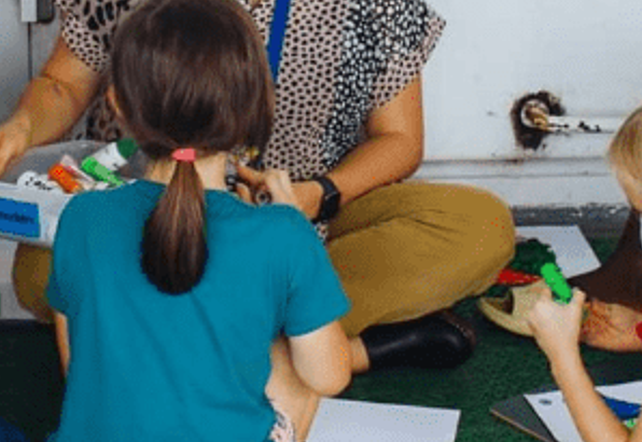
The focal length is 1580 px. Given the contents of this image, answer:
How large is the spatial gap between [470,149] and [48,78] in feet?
3.48

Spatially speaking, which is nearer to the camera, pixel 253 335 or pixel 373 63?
pixel 253 335

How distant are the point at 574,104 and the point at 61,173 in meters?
1.34

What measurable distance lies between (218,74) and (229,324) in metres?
0.31

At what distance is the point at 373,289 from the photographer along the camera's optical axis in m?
2.62

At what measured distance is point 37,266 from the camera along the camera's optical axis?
2554 mm

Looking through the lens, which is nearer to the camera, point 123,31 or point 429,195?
point 123,31

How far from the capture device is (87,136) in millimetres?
2914

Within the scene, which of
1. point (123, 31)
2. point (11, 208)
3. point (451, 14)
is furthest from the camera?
point (451, 14)

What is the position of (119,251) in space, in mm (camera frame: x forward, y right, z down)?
(1948, -246, 36)

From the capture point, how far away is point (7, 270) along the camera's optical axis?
111 inches

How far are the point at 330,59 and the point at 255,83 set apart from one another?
2.54 feet

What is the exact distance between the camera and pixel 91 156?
2.50 m

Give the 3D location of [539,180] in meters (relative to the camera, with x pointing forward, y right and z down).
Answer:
(3.43, 0.48, -0.09)

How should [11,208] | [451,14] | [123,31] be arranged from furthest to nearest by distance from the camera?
[451,14] > [11,208] > [123,31]

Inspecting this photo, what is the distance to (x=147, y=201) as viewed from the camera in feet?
6.43

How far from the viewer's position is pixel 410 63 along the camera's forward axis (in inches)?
105

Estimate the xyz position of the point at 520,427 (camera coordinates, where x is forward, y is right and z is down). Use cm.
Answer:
(253, 32, 33)

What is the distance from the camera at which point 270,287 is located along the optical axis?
195 cm

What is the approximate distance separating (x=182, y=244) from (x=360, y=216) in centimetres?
91

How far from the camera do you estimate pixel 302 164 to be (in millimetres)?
2718

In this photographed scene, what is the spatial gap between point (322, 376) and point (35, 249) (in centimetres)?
69

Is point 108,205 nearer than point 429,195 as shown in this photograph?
Yes
